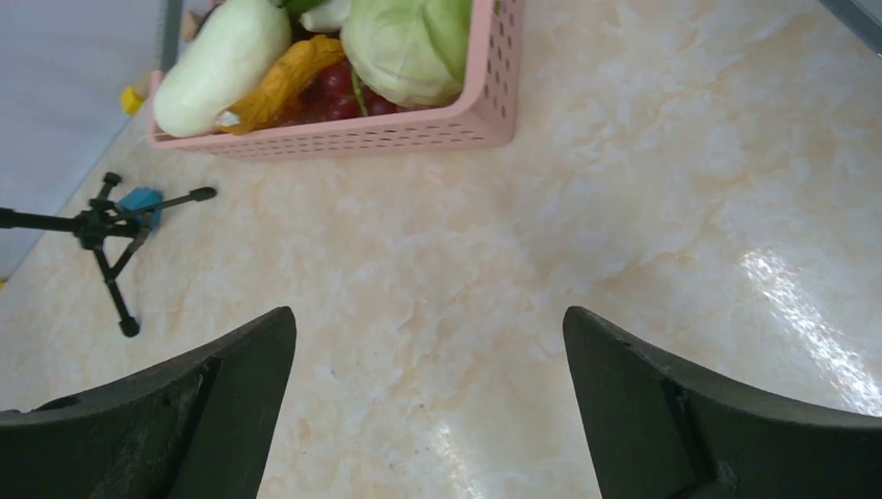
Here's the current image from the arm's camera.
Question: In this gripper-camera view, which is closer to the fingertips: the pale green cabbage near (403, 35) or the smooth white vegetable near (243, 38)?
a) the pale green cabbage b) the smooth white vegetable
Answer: a

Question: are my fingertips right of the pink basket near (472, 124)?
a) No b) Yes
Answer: a

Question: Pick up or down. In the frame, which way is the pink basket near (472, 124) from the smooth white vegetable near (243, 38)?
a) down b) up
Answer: a

